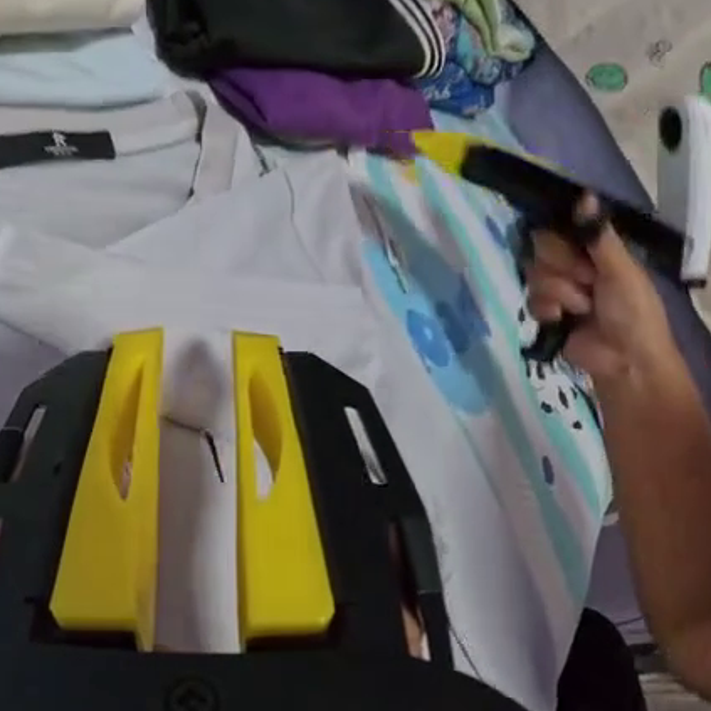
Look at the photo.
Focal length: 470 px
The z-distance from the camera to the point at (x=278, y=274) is 32.9 cm.
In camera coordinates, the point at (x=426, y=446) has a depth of 41.4 cm.
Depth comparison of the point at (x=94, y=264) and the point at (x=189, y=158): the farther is the point at (x=189, y=158).
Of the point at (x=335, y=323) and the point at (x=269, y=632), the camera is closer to the point at (x=269, y=632).
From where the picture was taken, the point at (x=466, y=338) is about 59.6 cm away.
